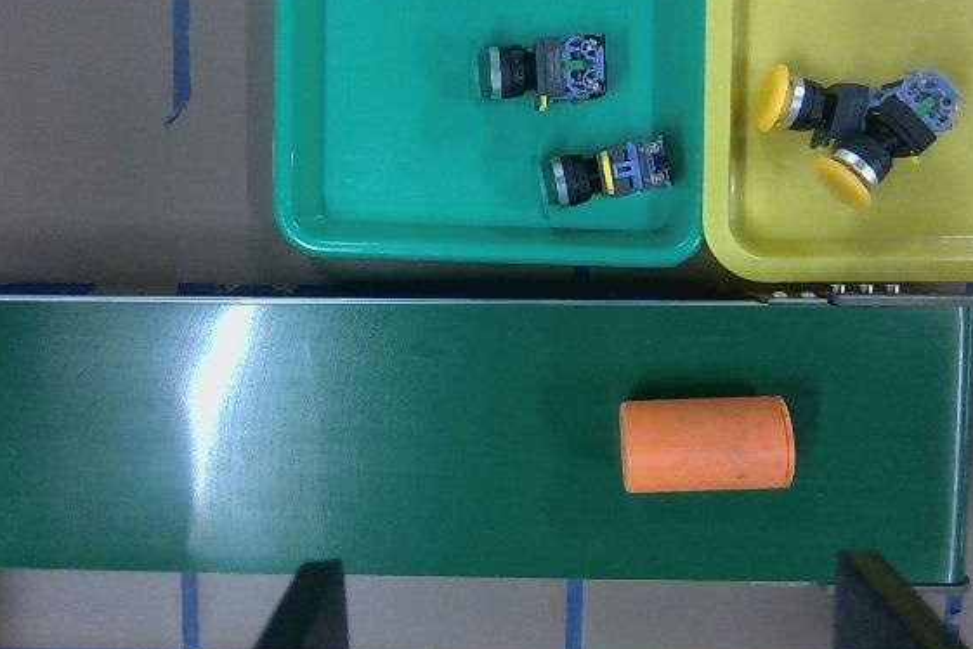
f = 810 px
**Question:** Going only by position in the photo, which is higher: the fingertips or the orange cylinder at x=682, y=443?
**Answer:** The orange cylinder at x=682, y=443 is higher in the photo.

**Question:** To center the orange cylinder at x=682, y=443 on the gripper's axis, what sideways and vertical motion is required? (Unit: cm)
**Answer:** You'd move 7cm to the right and 5cm down.

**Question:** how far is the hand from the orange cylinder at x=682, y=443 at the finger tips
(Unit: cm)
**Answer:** My estimate: 25cm.

